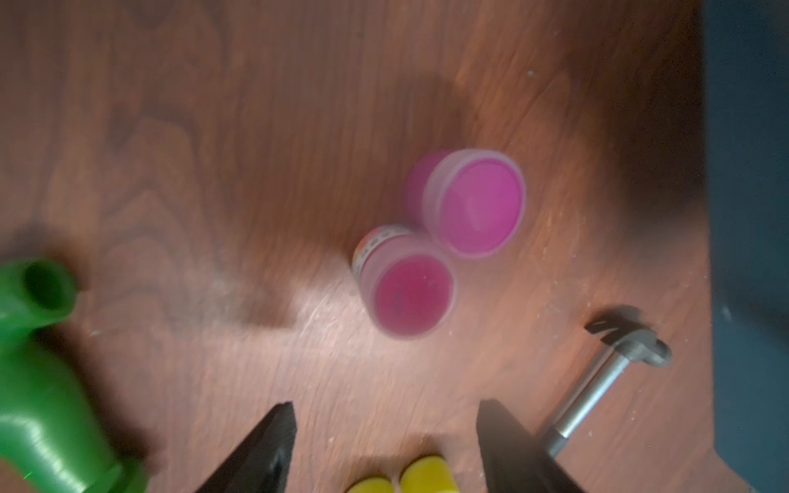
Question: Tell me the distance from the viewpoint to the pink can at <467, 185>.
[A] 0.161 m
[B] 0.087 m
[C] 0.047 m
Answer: [B] 0.087 m

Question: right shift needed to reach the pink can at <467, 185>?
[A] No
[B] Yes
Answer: [B] Yes

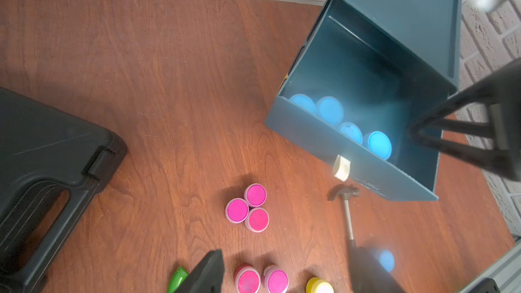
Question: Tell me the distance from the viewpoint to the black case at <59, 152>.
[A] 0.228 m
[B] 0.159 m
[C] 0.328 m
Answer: [A] 0.228 m

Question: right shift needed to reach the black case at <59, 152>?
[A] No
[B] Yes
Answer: [A] No

